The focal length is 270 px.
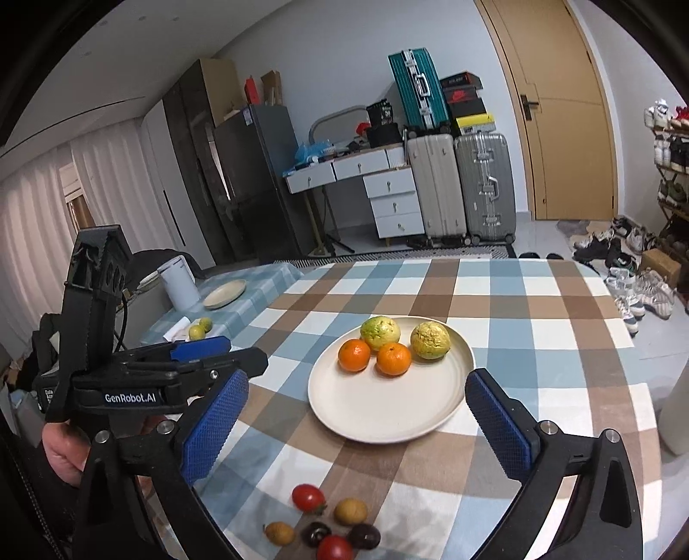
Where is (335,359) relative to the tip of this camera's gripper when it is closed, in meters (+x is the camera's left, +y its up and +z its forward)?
(0.031, -0.048, 0.227)

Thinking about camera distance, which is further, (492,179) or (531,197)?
(531,197)

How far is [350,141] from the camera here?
1.975 metres

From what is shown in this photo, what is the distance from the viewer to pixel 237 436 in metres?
0.281

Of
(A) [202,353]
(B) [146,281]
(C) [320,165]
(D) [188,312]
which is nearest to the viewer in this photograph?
(A) [202,353]

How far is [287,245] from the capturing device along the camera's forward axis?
7.267 ft

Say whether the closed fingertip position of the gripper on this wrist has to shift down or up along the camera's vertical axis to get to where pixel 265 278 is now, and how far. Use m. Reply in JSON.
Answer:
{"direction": "up", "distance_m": 0.112}

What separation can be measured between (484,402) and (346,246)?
2156 millimetres

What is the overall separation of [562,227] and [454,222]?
3.306 feet

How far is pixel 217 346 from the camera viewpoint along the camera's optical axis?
0.736ft

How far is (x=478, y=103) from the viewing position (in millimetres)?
1263

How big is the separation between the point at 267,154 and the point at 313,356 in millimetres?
1999

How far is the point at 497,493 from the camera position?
0.511 ft

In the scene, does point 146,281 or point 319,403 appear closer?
point 319,403

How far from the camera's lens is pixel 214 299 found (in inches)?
36.91

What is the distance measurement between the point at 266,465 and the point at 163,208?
3666 mm

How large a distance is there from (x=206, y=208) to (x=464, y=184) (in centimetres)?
252.4

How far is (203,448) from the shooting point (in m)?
0.066

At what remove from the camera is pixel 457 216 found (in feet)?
5.340

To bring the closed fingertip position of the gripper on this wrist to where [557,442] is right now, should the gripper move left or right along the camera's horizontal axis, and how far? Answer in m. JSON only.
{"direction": "right", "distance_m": 0.060}

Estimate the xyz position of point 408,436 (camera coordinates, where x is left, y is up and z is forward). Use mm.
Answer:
(-47, -128, 217)

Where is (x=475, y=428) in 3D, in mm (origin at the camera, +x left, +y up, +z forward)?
(-119, -131, 222)

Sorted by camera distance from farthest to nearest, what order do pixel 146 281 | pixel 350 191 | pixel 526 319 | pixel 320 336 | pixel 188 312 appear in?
pixel 350 191 > pixel 146 281 > pixel 188 312 > pixel 320 336 > pixel 526 319

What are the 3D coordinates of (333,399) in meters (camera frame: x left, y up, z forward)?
(0.028, -0.122, 0.303)

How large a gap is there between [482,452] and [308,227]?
7.471 feet

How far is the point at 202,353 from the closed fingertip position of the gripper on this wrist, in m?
0.167

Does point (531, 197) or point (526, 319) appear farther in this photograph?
point (531, 197)
